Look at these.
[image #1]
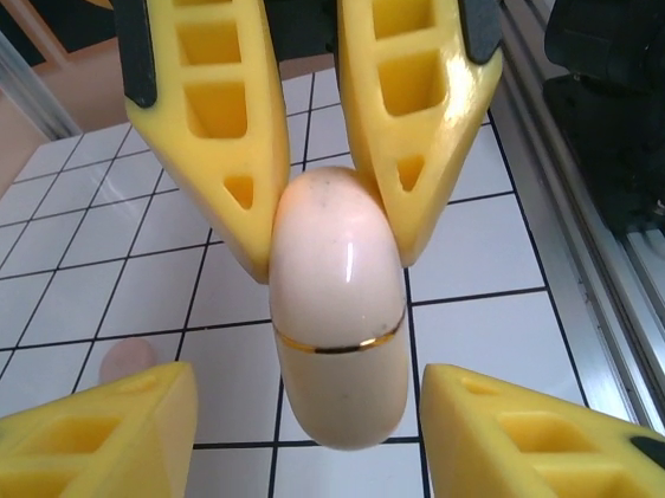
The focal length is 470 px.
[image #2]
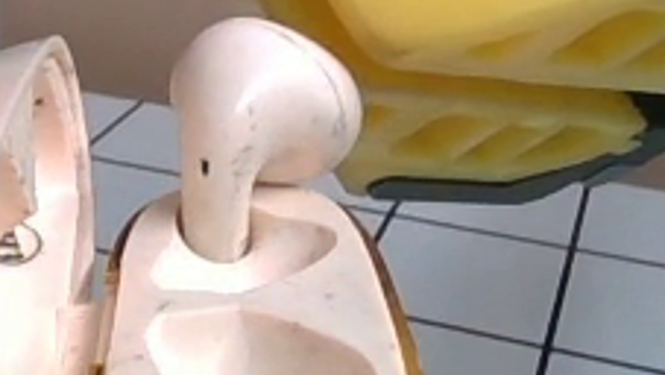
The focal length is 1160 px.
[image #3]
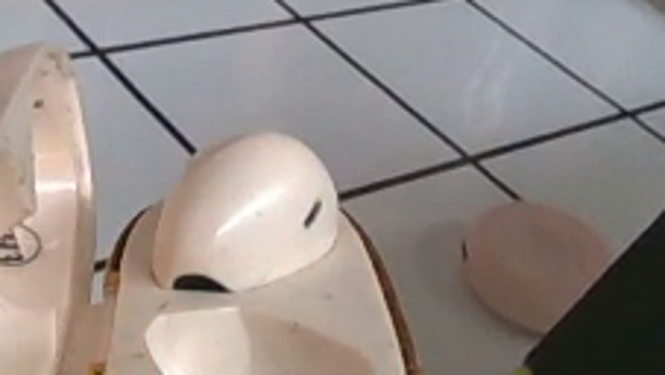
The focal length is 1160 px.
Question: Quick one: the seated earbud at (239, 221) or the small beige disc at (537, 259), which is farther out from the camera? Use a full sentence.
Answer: In this photo, of the small beige disc at (537, 259) and the seated earbud at (239, 221), the more distant one is the small beige disc.

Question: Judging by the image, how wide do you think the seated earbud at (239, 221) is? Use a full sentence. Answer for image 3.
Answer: A gripper closing on the seated earbud at (239, 221) needs an opening of about 0.014 metres.

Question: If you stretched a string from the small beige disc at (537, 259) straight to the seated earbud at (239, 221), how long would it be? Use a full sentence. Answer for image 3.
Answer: The segment joining the small beige disc at (537, 259) and the seated earbud at (239, 221) has a length of 0.297 metres.

